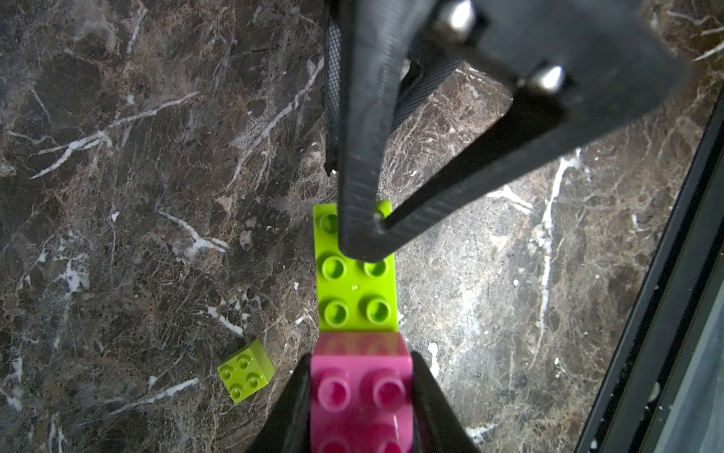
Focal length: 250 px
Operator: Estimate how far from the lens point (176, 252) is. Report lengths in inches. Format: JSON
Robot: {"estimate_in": 9.0}
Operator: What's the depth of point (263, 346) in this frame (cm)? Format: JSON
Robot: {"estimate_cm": 22.5}
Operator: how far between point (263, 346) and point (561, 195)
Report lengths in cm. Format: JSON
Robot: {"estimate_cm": 29.1}
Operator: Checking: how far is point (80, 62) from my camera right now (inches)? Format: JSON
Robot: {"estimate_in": 9.2}
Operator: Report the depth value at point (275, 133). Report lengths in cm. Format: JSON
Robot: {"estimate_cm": 23.0}
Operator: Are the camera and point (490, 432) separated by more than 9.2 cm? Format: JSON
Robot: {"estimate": true}
